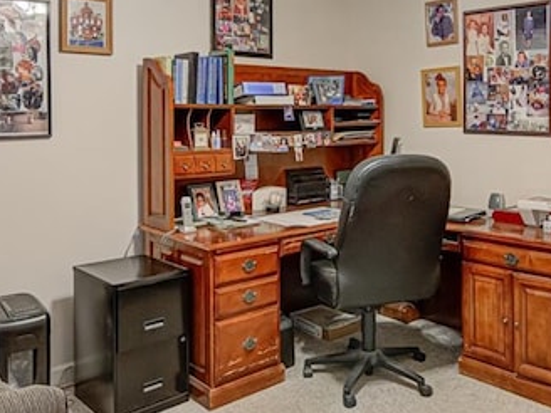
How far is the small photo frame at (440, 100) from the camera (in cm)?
395.1
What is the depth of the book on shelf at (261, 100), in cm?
358.8
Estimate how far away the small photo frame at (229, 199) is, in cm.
354.6
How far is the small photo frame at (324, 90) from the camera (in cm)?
404.7
